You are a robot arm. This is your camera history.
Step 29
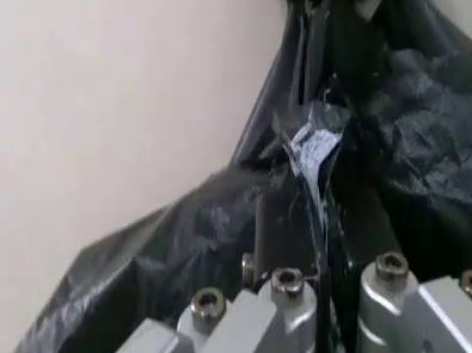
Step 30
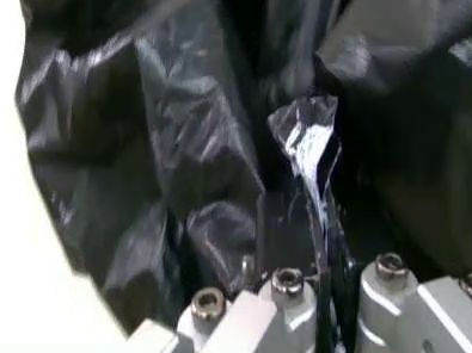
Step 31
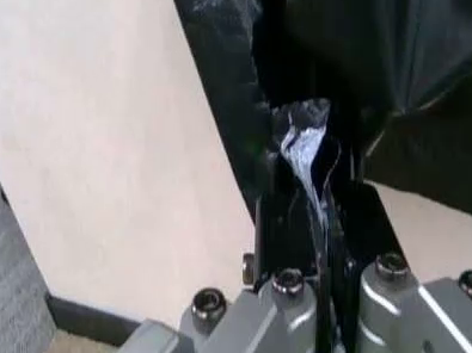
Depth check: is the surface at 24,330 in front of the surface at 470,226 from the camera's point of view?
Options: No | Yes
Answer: No
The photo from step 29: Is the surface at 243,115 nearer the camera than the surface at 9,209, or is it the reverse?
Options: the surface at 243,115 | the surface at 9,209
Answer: the surface at 243,115
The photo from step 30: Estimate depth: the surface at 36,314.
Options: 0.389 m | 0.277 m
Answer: 0.389 m
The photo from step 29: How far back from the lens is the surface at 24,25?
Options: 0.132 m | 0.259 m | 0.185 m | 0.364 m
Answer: 0.259 m
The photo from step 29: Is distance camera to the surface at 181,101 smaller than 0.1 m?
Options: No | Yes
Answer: No
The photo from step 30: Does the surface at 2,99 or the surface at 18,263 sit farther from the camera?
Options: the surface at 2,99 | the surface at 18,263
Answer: the surface at 18,263
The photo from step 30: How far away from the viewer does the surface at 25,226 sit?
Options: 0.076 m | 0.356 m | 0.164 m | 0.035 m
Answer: 0.356 m
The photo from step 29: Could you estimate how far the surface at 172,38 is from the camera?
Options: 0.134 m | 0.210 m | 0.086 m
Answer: 0.210 m
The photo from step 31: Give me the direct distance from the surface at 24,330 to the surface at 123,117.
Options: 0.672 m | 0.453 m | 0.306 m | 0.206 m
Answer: 0.453 m
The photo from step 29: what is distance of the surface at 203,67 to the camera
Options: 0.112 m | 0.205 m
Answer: 0.205 m
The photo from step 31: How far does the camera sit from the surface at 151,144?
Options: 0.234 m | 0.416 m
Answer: 0.416 m
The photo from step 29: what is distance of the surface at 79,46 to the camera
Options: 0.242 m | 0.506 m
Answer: 0.242 m
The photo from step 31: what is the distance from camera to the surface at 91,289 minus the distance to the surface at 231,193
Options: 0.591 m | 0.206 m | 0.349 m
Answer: 0.206 m
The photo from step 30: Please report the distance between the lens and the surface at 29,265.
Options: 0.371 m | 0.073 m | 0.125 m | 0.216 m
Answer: 0.371 m
